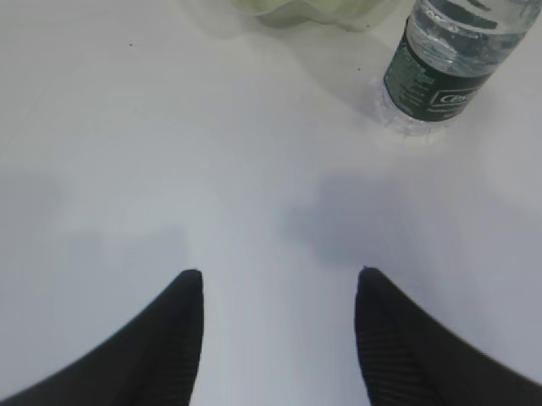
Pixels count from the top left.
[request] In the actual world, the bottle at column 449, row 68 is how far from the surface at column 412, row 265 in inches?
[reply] about 5.0 inches
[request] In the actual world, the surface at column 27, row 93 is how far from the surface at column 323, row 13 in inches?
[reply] about 9.6 inches
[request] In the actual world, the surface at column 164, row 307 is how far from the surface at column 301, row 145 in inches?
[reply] about 9.1 inches
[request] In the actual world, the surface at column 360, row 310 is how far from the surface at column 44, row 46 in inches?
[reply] about 13.7 inches
